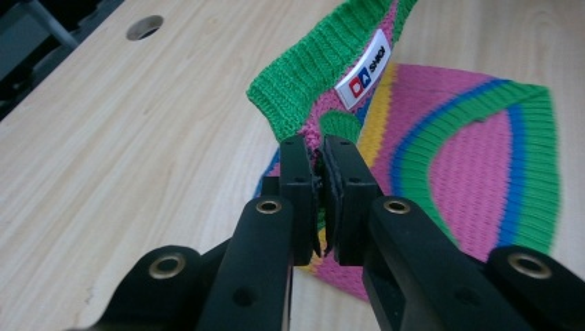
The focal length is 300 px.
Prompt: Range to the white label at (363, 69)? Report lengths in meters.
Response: 0.127 m

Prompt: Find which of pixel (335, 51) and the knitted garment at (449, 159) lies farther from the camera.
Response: the knitted garment at (449, 159)

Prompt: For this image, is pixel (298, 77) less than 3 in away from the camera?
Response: no

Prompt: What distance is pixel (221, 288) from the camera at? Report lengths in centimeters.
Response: 5.3 cm

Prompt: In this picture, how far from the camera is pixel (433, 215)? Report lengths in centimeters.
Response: 16.6 cm

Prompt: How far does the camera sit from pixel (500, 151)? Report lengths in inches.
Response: 7.0 in

